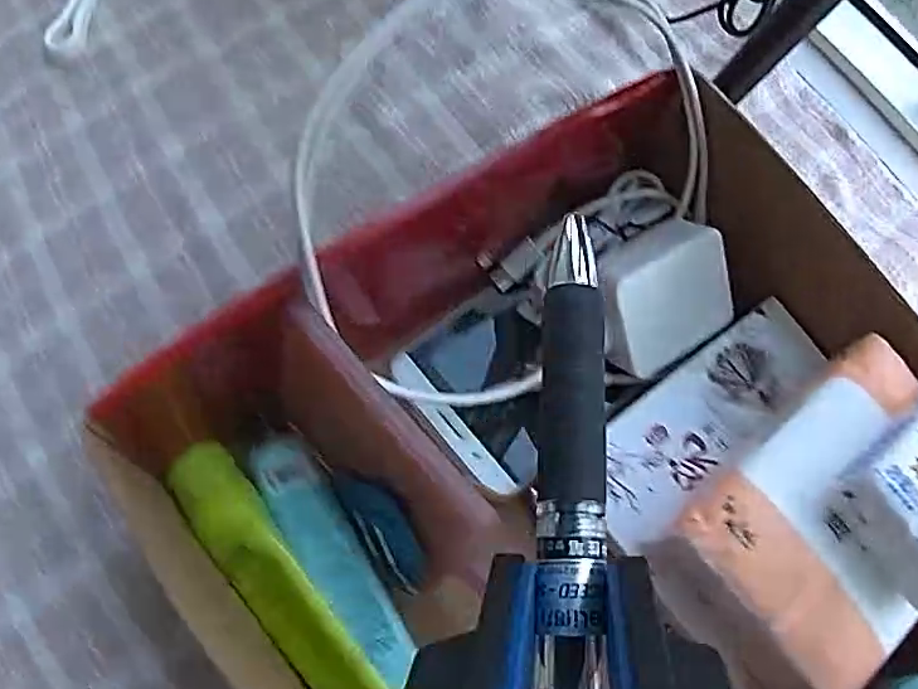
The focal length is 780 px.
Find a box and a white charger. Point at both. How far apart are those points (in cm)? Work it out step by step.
Box: at (402, 271), depth: about 26.3 cm
White charger: at (668, 300), depth: about 29.3 cm
Gap in the image plane: about 9.6 cm
Depth gap = 29.3 - 26.3 = 3.0 cm
Distance = sqrt(gap in the image plane^2 + depth gap^2) = sqrt(9.6^2 + 3.0^2) = 10.1 cm
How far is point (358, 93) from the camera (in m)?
0.351
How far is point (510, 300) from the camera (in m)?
0.317
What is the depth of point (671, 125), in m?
0.303
